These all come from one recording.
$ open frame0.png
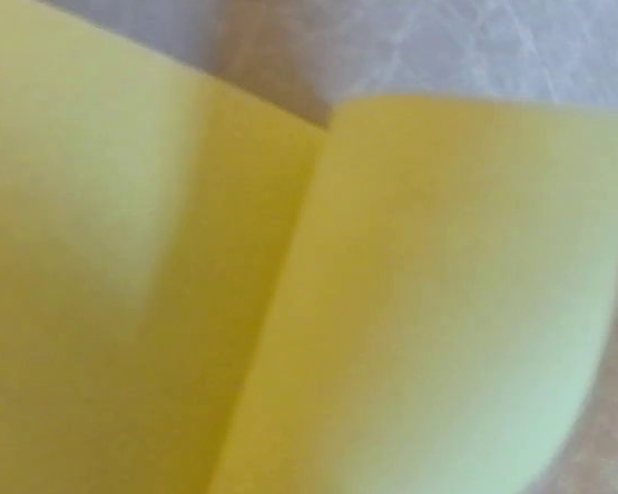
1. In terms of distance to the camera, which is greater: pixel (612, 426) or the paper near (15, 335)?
pixel (612, 426)
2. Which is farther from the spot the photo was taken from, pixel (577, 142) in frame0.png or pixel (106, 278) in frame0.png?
pixel (577, 142) in frame0.png
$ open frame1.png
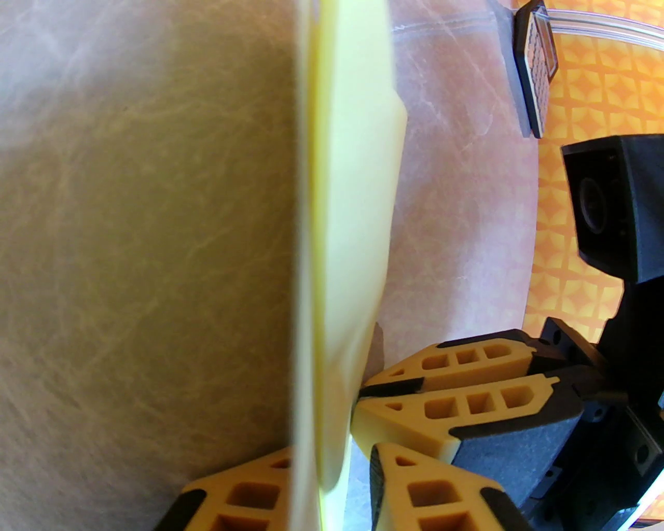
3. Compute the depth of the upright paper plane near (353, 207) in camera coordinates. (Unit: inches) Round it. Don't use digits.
four inches
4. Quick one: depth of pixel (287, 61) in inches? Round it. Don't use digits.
three inches
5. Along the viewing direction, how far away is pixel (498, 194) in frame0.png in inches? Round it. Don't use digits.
four inches
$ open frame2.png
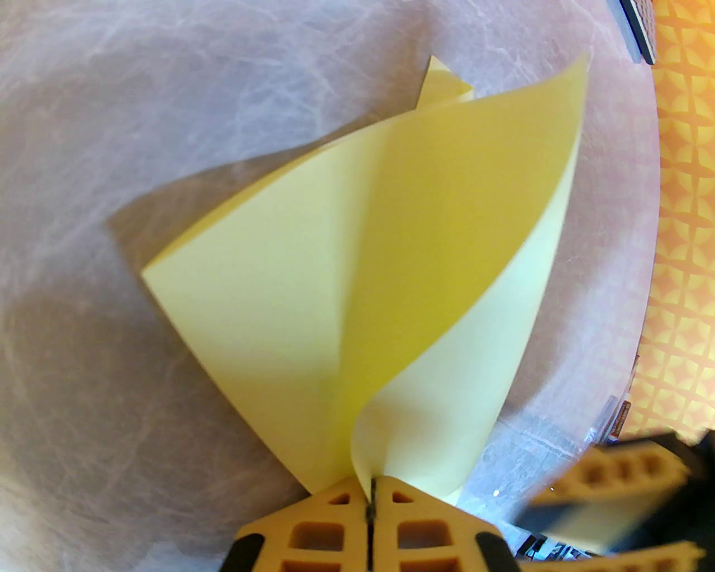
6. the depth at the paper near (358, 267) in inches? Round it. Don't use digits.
three inches
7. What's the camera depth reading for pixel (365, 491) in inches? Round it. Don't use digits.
three inches
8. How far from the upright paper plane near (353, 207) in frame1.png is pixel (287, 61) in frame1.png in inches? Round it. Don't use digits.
two inches
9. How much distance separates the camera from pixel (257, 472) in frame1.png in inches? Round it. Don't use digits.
three inches
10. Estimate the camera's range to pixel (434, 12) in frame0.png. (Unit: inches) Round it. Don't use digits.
three inches
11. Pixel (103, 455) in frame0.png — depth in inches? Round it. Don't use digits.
three inches
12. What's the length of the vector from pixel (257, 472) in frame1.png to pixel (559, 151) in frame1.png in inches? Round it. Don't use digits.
twenty-four inches
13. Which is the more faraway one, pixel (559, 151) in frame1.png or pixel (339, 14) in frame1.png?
pixel (559, 151) in frame1.png
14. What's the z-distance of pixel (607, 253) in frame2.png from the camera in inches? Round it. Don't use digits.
seven inches
